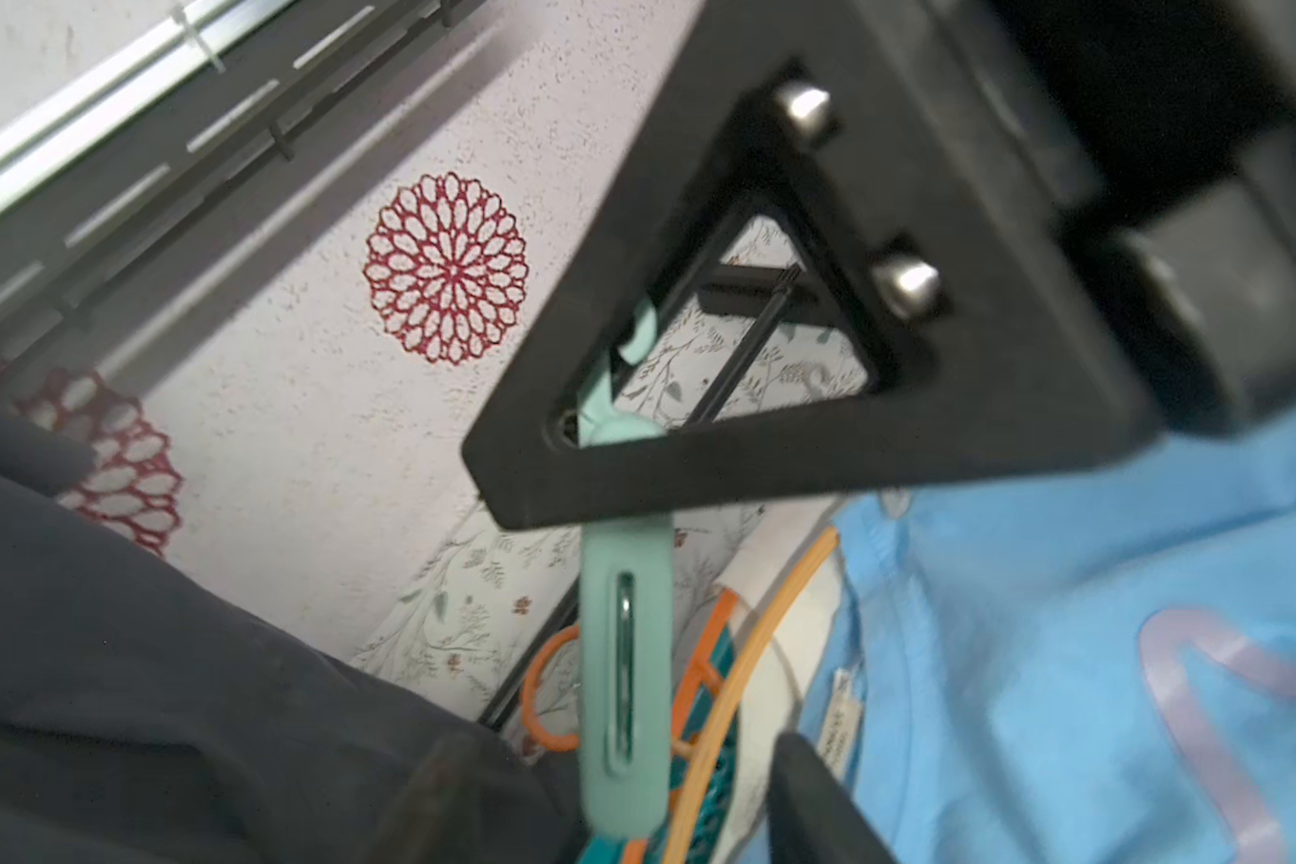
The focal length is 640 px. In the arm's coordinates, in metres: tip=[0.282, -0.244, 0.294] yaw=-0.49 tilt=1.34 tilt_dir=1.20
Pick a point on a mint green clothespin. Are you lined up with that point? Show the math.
Mint green clothespin: pixel (625, 663)
Spot straight below the gripper: (638, 768)
Gap right in the image ≈ 0.008 m, ignoring height (the point only appears left of the landing spot because of the viewpoint)
Gap up in the image ≈ 0.004 m
Image right, in the arm's axes = (cos(yaw), sin(yaw)) = (cos(-0.49), sin(-0.49)) = (0.882, -0.471)
Image up, in the arm's axes = (-sin(yaw), cos(yaw)) = (0.471, 0.882)
Move = gap right × image right + gap up × image up = 0.008 × (0.882, -0.471) + 0.004 × (0.471, 0.882) = (0.009, 0.000) m
Goal = tip + move = (0.282, -0.244) + (0.009, 0.000) = (0.291, -0.244) m
Distance to move = √(0.009² + 0.000²) = 0.009 m
Lined up (within 0.02 m)? 0.009 < 0.02, so yes
